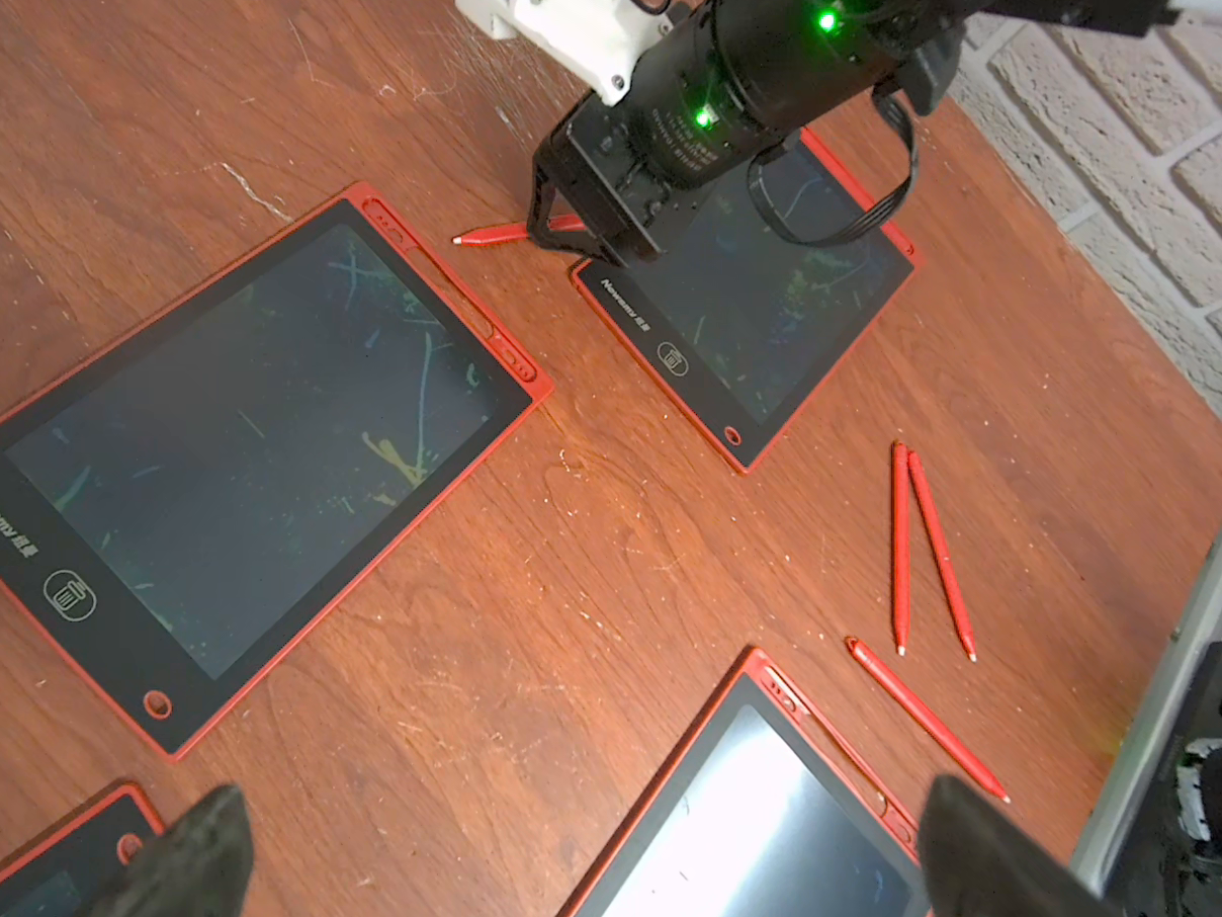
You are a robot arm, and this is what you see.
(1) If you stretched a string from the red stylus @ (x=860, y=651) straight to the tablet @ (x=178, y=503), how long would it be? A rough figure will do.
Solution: About 33 cm apart.
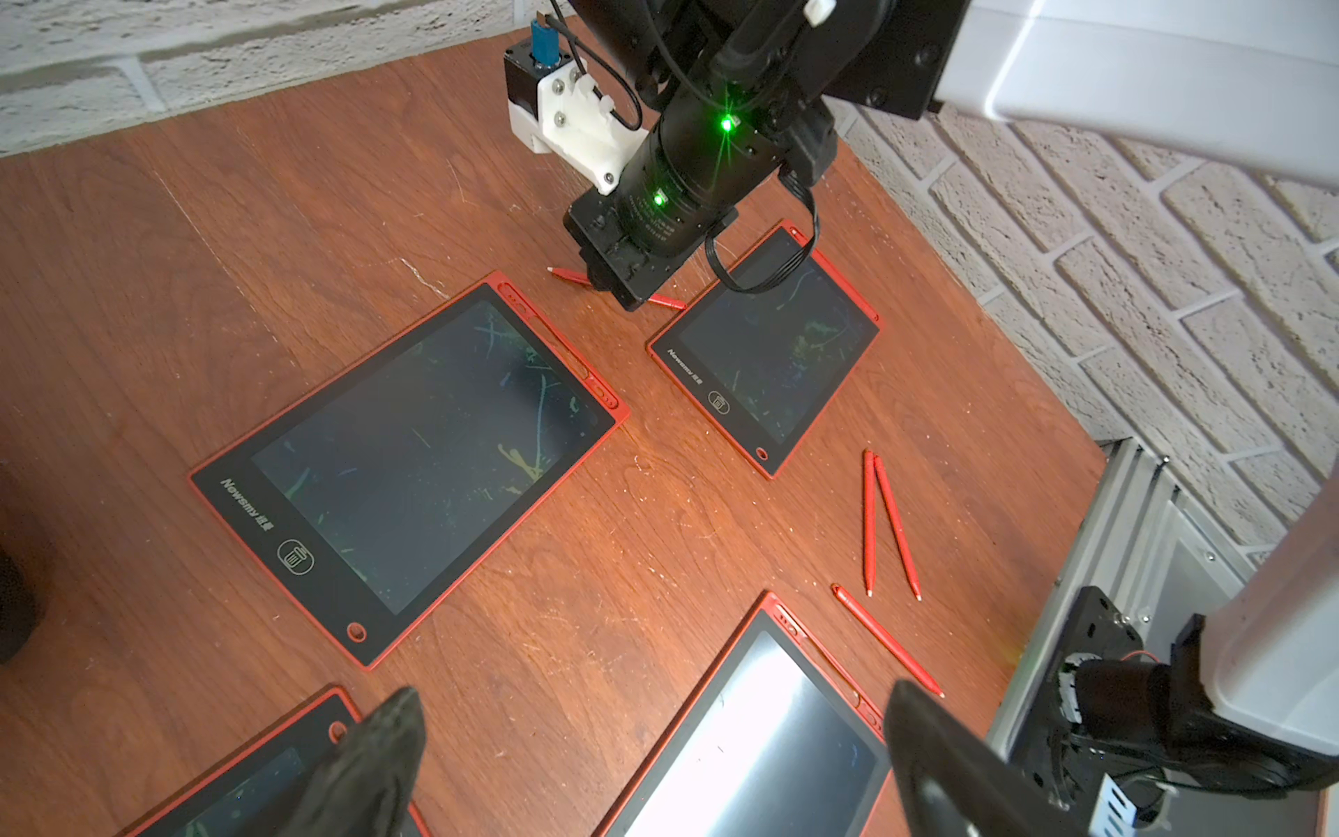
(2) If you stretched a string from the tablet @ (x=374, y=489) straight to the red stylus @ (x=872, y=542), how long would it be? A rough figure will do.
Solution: About 36 cm apart.
